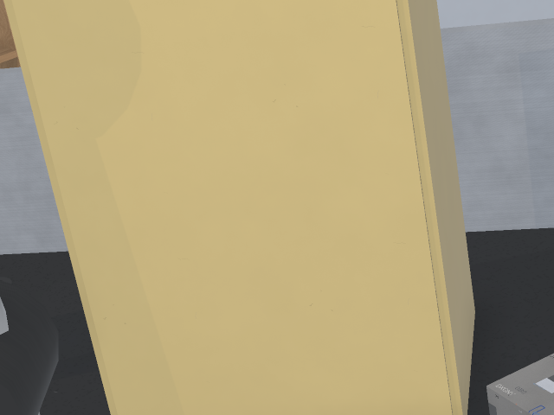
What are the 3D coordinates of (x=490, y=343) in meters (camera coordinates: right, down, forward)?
(0.176, 0.112, 1.095)

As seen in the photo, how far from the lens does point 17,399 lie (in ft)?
2.856

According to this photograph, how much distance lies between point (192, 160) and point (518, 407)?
0.276 metres

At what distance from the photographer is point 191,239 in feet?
3.108

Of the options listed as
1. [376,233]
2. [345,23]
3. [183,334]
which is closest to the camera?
[345,23]

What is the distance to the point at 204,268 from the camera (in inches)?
37.63

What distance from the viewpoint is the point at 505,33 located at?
1.526 metres

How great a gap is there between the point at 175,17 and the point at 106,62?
59 millimetres

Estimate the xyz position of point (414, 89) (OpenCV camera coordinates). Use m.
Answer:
(0.090, -0.078, 0.874)

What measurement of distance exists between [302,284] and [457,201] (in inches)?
7.32

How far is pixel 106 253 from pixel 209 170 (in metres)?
0.106

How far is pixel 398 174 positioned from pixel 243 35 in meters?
0.140

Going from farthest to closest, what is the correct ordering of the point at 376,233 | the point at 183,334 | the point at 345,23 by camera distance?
the point at 183,334
the point at 376,233
the point at 345,23

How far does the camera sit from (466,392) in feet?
3.324

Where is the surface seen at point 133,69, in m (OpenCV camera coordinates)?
(-0.097, -0.093, 0.899)

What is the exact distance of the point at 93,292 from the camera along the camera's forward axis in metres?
0.981

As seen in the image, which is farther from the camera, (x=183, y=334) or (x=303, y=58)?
(x=183, y=334)

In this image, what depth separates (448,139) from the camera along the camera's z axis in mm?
1041

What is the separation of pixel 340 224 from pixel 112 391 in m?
0.232

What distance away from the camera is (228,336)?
3.206 feet

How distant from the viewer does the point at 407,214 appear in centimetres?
91.0
